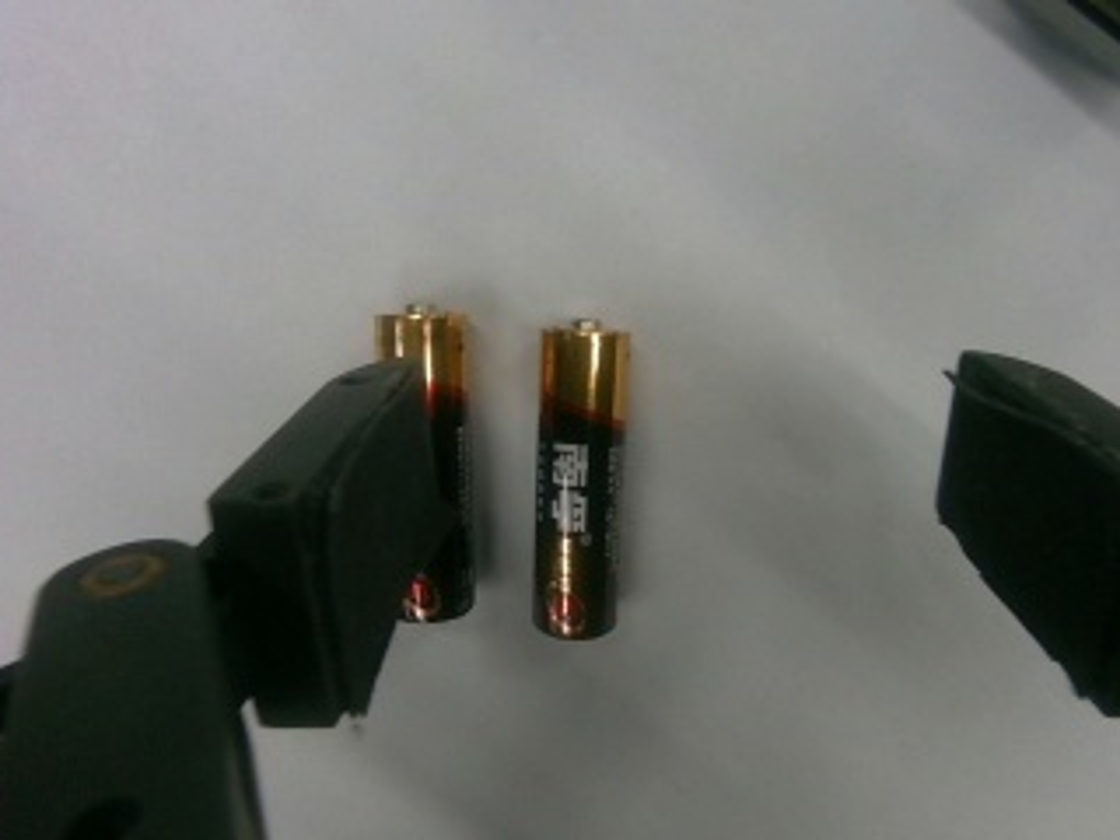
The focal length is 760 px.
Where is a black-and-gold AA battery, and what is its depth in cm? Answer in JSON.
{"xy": [586, 351], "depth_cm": 11.4}
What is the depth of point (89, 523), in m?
0.132
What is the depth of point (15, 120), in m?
0.121
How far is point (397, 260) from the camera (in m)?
0.124
